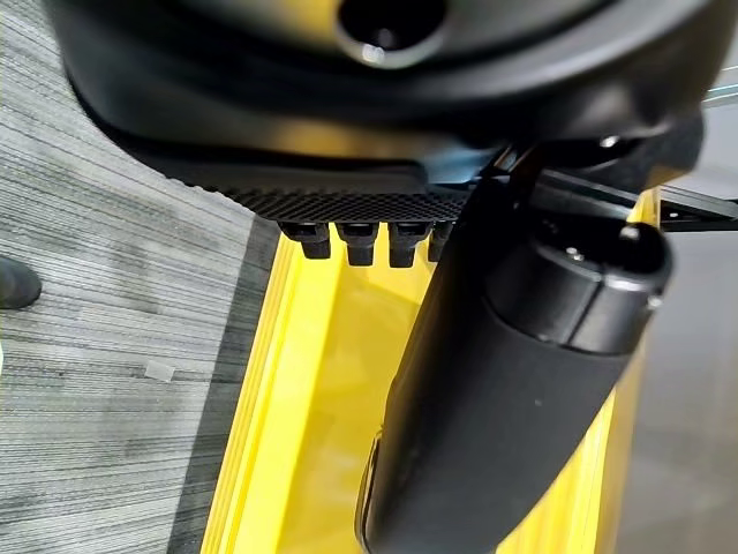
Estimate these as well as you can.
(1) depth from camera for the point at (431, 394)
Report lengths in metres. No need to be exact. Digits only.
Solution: 0.07
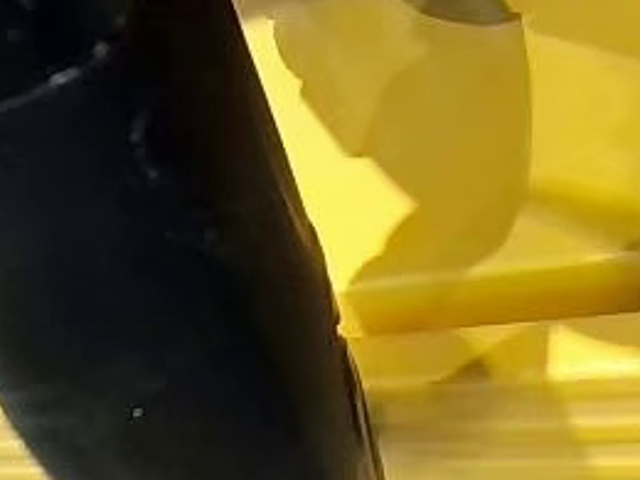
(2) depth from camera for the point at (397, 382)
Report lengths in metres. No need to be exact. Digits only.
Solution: 0.10
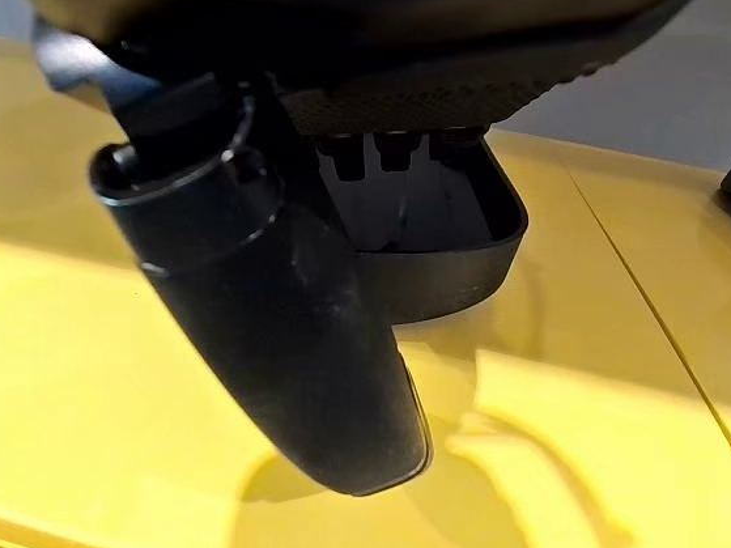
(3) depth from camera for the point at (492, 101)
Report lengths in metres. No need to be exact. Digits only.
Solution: 0.07
